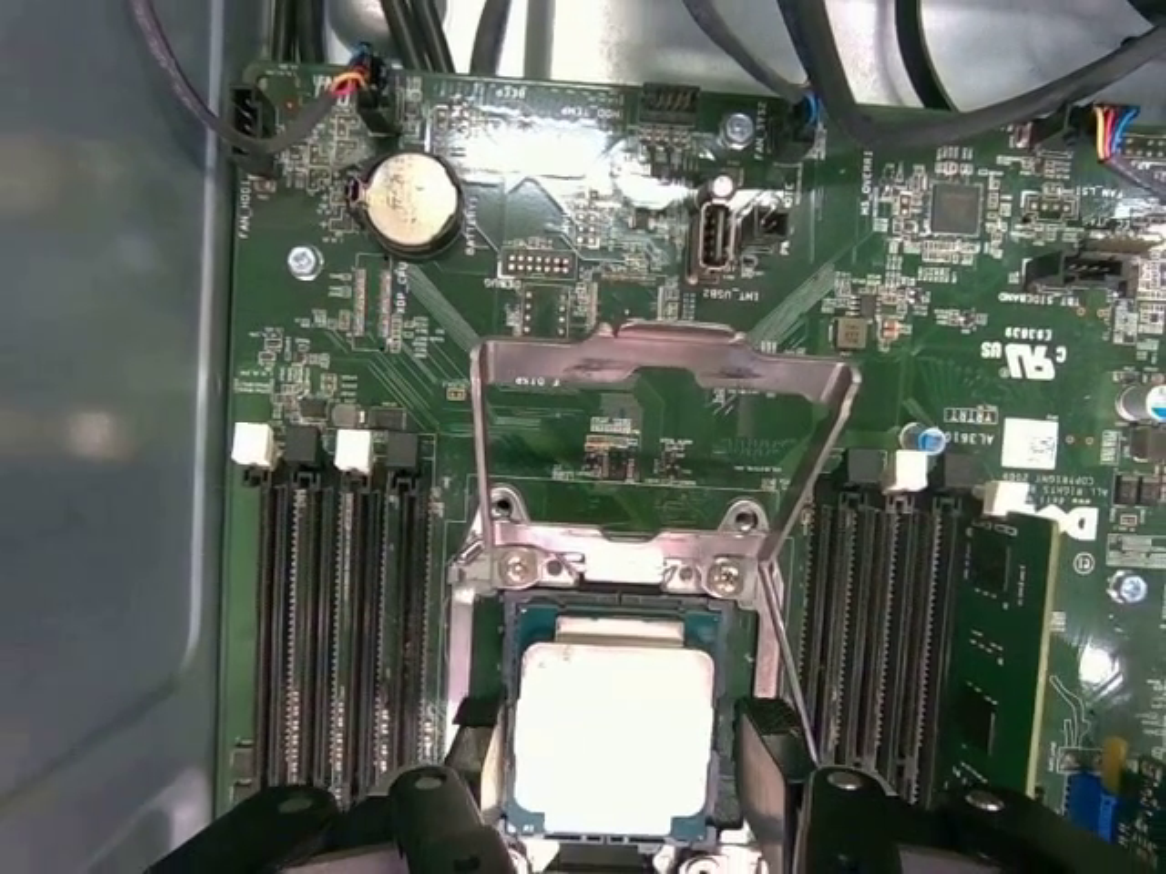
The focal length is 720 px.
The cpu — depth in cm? 16.1 cm
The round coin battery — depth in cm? 15.5 cm
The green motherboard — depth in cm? 16.2 cm
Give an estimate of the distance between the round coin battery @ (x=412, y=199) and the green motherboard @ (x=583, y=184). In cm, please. 3.8 cm
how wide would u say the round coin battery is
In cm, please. 2.4 cm
